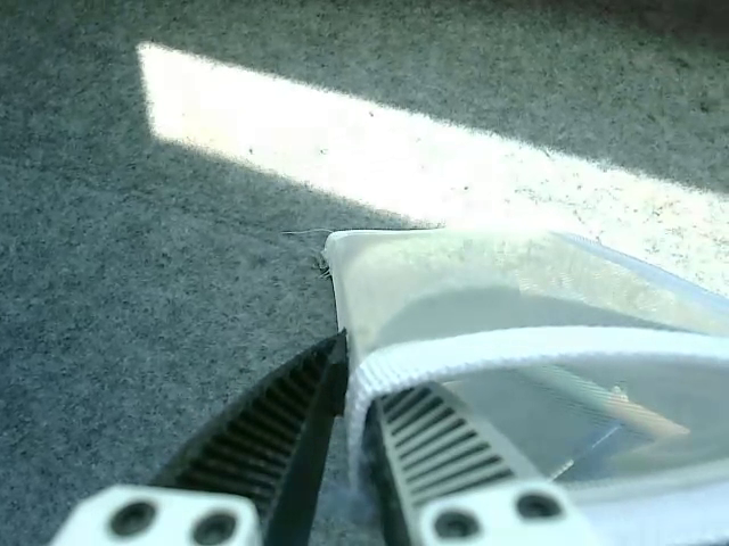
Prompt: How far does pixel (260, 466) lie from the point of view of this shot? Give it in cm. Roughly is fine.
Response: Around 9 cm.

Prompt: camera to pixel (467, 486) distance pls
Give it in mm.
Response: Looks like 87 mm.

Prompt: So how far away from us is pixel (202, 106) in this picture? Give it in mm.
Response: 312 mm, roughly.

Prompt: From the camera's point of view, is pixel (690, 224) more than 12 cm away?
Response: yep

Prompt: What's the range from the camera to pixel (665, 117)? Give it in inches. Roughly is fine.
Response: Pixel (665, 117) sits about 12 in away.

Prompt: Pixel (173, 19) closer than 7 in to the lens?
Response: nope

